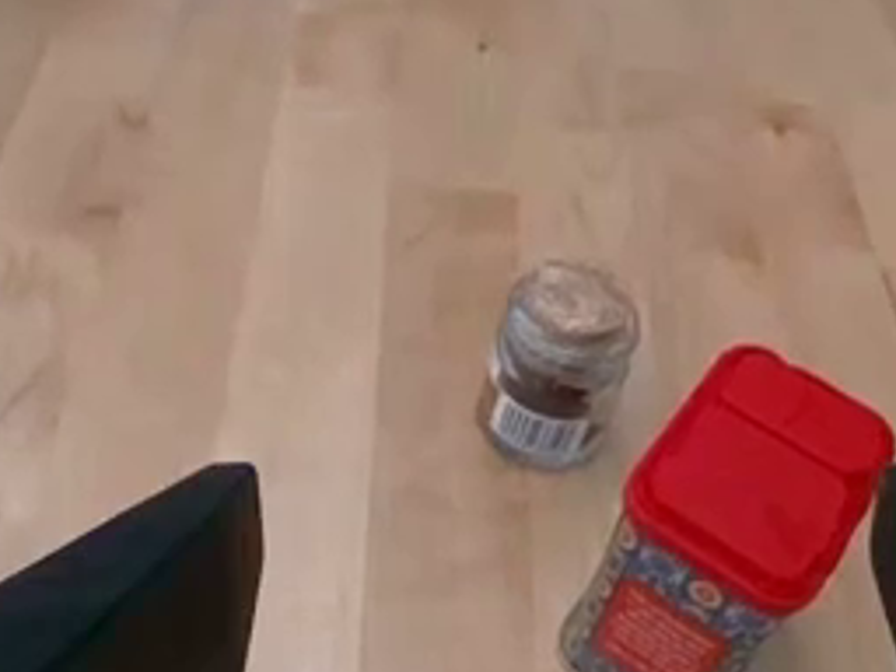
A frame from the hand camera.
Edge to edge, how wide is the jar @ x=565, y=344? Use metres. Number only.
0.038
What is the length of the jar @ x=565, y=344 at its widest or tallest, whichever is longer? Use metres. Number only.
0.063
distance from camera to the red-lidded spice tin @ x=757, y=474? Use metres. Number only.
0.256
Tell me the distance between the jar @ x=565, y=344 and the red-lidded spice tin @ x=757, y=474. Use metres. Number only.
0.073
